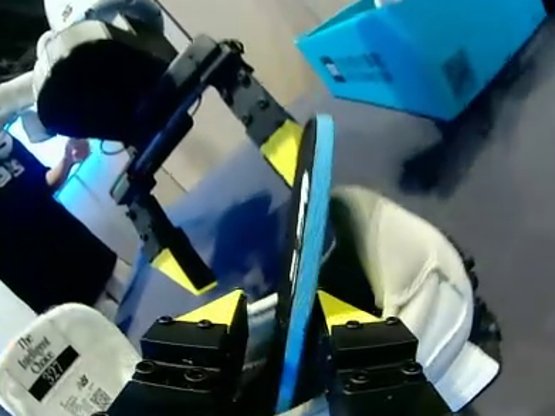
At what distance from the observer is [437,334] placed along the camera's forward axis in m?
0.099

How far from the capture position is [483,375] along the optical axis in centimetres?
10.8

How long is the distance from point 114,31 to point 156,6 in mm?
104

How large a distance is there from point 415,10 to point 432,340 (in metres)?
0.278

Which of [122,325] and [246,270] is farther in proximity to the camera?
[122,325]

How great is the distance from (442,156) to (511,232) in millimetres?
121

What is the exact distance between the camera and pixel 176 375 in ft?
0.229

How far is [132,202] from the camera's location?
190 mm

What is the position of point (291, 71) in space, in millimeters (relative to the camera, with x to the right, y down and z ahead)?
(80, -770, 1570)

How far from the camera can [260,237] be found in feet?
1.270

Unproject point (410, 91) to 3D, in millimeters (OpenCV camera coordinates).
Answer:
(159, -136, 310)

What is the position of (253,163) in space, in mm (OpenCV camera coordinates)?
(-52, -94, 632)

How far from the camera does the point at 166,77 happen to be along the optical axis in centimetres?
15.5

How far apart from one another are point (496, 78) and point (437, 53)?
0.103 m

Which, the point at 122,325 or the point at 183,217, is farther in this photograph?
the point at 183,217

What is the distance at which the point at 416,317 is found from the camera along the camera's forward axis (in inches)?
3.83

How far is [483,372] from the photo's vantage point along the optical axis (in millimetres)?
108

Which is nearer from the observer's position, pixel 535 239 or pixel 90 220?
pixel 535 239

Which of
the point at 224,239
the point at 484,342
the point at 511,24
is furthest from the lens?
the point at 224,239

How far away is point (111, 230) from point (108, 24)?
205.5cm

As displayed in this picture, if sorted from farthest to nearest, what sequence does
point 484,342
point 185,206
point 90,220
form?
point 90,220 → point 185,206 → point 484,342

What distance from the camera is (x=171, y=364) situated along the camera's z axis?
0.242 feet

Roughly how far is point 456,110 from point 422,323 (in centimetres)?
26.8
